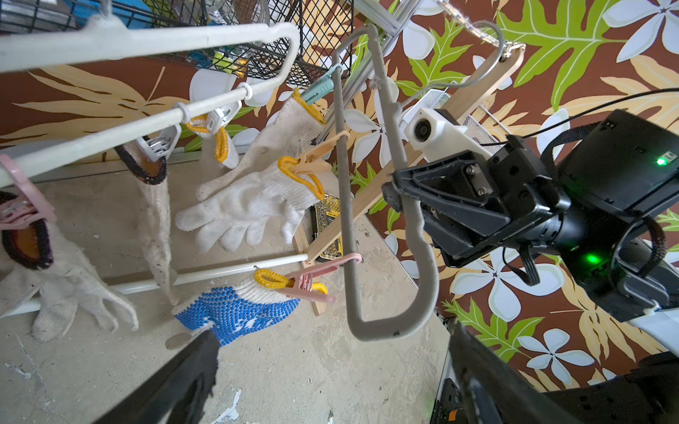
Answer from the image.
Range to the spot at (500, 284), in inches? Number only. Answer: 25.8
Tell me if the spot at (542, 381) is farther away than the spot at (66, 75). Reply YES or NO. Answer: YES
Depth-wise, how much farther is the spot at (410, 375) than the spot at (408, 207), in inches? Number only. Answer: 14.3
